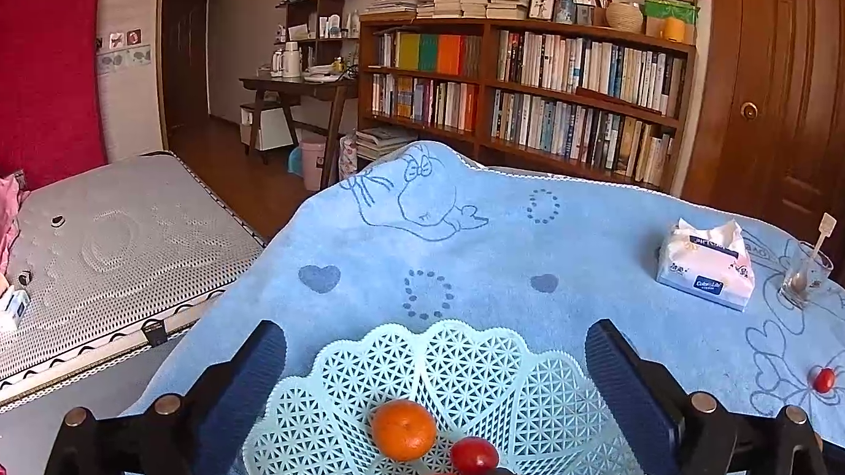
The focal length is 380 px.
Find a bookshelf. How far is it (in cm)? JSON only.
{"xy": [478, 142], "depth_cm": 162.7}
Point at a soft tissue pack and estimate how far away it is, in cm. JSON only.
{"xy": [707, 264], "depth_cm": 34.9}
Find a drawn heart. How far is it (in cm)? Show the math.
Location: (318, 278)
Endpoints: (299, 279), (339, 279)
Size in the image = 339 - 299 = 40 px
Real size ≈ 3.3 cm
Depth = focal length * real size / size in the image = 380 * 3.3 / 40 = 31.4 cm
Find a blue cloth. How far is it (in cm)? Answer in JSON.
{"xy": [428, 236], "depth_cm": 42.2}
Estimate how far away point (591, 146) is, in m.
1.339
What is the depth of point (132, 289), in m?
0.787
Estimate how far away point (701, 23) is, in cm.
101.2
